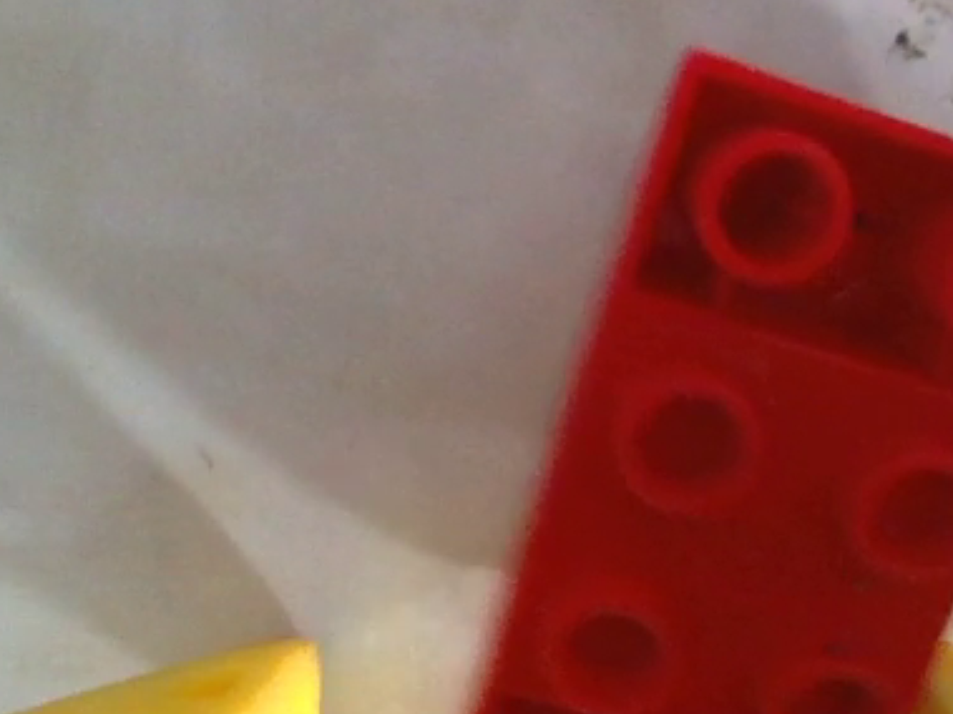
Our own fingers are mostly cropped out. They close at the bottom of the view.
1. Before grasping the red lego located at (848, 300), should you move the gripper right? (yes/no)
yes
